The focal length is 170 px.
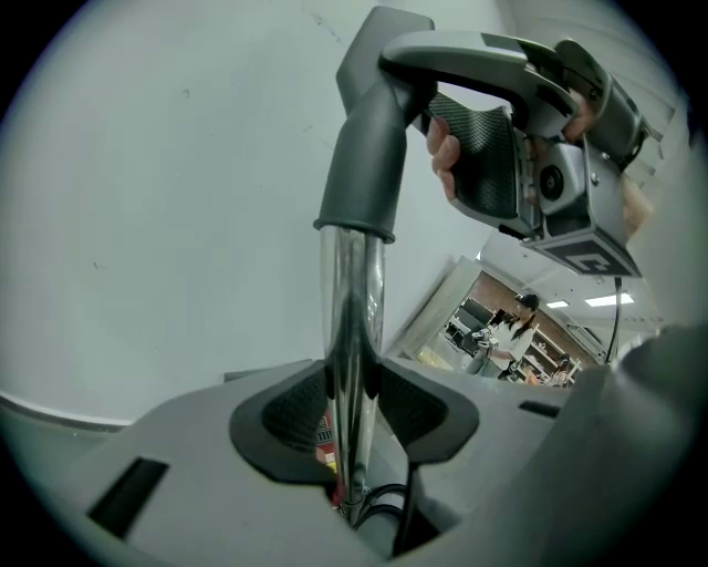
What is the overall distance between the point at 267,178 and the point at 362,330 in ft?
0.754

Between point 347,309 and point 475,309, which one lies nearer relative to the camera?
point 347,309

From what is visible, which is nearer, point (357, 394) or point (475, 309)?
point (357, 394)

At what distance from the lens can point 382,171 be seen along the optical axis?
0.288 ft

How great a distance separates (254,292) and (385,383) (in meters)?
0.271

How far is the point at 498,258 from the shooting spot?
401.3 centimetres

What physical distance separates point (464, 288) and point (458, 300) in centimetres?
7.2

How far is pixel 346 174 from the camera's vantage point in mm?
86

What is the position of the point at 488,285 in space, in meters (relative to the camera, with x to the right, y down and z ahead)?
(5.022, 0.088, 5.252)

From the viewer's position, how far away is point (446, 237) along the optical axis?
687mm

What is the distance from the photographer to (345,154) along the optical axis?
3.43 inches

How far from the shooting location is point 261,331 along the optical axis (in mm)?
332

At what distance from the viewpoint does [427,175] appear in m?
0.382

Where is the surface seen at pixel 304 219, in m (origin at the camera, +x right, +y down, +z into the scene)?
(-0.082, -0.105, 0.260)

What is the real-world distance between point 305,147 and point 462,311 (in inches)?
164.85

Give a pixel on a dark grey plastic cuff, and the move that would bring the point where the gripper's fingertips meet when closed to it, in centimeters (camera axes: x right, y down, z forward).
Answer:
(364, 155), offset (-0.2, -12.9, -2.5)

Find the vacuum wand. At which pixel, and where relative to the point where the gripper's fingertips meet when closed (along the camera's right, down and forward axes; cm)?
(352, 331), offset (-0.9, -2.5, -1.7)

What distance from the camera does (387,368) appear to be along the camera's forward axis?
9.4 centimetres

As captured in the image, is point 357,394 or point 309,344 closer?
point 357,394
